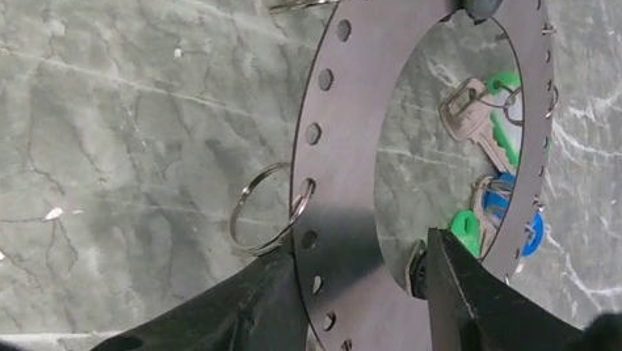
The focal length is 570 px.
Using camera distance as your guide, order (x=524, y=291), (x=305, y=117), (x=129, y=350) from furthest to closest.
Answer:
(x=524, y=291) > (x=305, y=117) > (x=129, y=350)

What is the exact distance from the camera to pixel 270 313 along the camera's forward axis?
0.333ft

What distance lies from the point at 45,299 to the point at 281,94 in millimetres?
94

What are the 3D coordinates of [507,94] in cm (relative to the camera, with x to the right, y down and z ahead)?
(8.6, -3.5, 23.9)

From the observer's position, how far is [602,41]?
267mm

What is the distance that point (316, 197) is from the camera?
0.125 metres

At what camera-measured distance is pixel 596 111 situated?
0.274m

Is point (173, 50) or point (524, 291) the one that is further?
point (524, 291)

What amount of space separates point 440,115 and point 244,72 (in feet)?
0.275

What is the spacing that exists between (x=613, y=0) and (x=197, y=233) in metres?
0.229

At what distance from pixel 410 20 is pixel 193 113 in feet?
0.266

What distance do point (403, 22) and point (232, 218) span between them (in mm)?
95

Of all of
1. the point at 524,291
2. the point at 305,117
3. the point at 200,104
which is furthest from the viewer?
the point at 524,291

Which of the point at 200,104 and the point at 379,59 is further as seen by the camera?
the point at 200,104

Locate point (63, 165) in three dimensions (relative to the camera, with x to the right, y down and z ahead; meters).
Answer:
(-0.069, -0.003, 0.173)

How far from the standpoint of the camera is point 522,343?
6.8 cm

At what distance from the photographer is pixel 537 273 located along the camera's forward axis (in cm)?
27.3

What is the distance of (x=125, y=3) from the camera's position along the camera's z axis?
17.3 centimetres

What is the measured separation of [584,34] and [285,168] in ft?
0.545

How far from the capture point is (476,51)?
232mm

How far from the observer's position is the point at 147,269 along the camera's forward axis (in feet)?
0.618

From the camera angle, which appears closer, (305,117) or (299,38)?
(305,117)

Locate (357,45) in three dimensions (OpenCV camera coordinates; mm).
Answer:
(10, -29, 125)
